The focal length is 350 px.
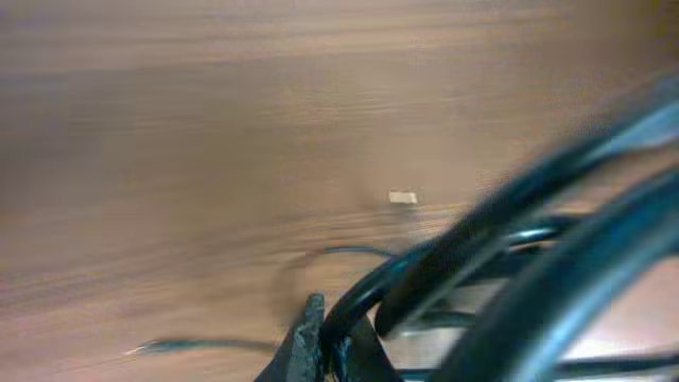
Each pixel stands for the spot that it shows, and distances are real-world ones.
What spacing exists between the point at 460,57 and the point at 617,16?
33.9 cm

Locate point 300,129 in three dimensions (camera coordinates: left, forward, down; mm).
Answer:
(50, 434, -77)

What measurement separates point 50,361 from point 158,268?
117mm

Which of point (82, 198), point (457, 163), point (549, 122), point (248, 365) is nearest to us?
point (248, 365)

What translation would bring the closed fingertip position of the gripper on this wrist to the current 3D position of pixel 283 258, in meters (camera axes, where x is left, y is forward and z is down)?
(0.061, 0.281, 0.039)

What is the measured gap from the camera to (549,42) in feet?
1.818

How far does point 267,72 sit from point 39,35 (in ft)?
0.928

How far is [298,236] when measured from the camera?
0.387 meters

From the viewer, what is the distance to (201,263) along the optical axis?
36.2 cm

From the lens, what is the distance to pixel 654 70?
0.568 metres

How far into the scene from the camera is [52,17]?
436 millimetres

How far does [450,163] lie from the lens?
0.448 m

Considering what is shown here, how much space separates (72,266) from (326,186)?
275 millimetres

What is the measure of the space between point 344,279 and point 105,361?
0.789ft

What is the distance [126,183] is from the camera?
0.380 metres

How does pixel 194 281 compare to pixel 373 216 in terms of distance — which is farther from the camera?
pixel 373 216

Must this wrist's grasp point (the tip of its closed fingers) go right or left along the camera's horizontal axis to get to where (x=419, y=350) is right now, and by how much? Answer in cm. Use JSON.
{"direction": "right", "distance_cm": 8.5}

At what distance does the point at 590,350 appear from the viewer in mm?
390

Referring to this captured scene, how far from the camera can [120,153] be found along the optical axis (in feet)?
1.280

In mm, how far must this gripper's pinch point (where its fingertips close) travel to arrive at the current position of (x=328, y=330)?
23

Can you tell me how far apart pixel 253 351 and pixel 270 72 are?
1.106 feet

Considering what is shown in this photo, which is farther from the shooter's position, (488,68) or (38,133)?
(488,68)

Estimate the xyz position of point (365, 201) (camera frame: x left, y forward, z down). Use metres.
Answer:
(-0.030, 0.413, 0.011)

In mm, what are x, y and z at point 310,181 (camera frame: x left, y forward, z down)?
(36, 411, -12)

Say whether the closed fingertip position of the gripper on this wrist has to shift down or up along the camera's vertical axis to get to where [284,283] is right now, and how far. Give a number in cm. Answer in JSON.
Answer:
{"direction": "down", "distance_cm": 6.5}

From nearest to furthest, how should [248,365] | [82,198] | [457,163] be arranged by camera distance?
[248,365]
[82,198]
[457,163]
